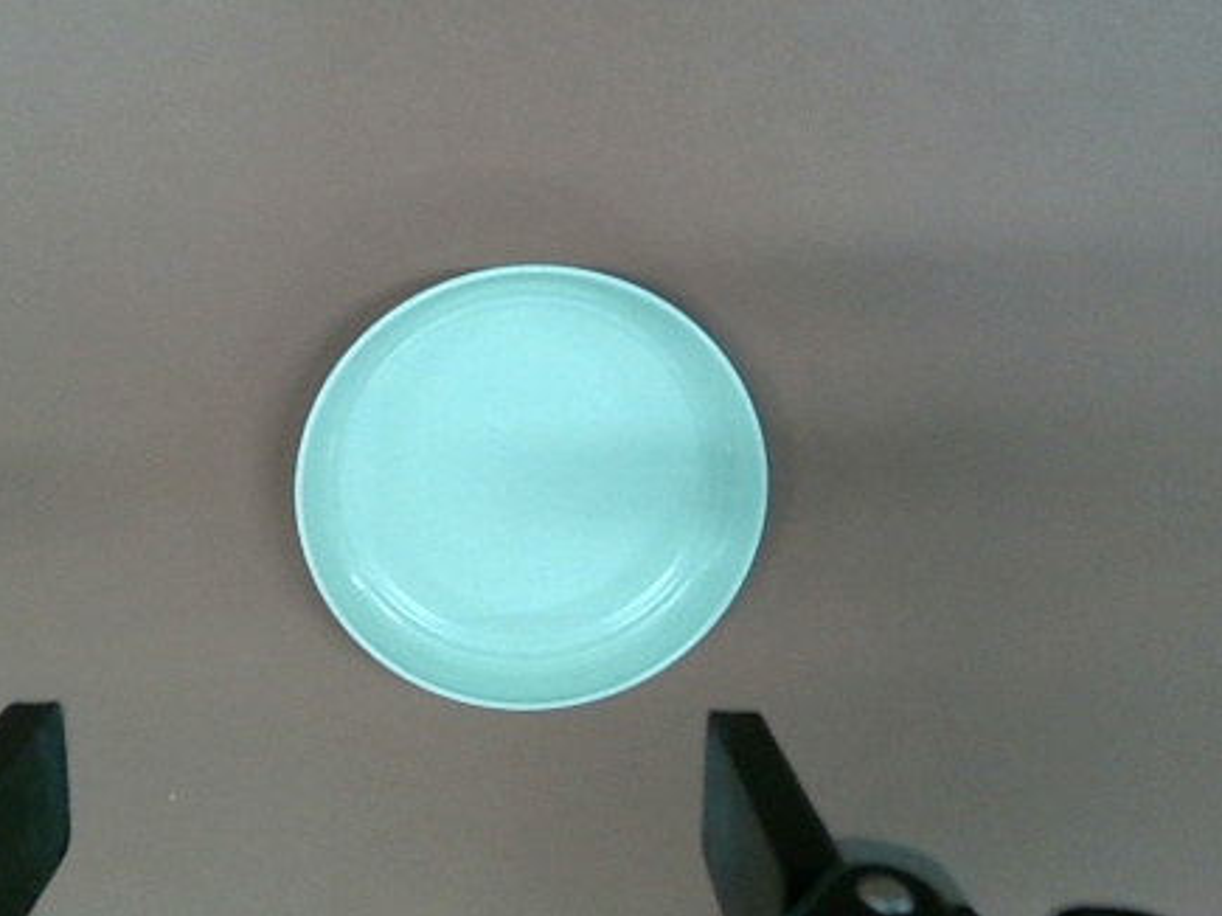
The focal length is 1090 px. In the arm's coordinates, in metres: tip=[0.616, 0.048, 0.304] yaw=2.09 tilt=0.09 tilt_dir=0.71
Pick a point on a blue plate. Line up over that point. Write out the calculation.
Blue plate: at (532, 453)
Where the gripper would land: (422, 339)
Error right in the picture ≈ 0.046 m
Error up in the picture ≈ -0.053 m
Picture right, in the arm's axes = (cos(yaw), sin(yaw)) = (cos(2.09), sin(2.09)) = (-0.496, 0.868)
Picture up, in the arm's axes = (-sin(yaw), cos(yaw)) = (-0.868, -0.496)
Move = error right · picture right + error up · picture up = 0.046 · (-0.496, 0.868) + (-0.053) · (-0.868, -0.496) = (0.023, 0.066) m
Target = tip + move = (0.616, 0.048) + (0.023, 0.066) = (0.639, 0.114) m
Length of the move = √(0.023² + 0.066²) = 0.070 m
Already lined up (within 0.02 m)? 0.070 ≥ 0.02, so no
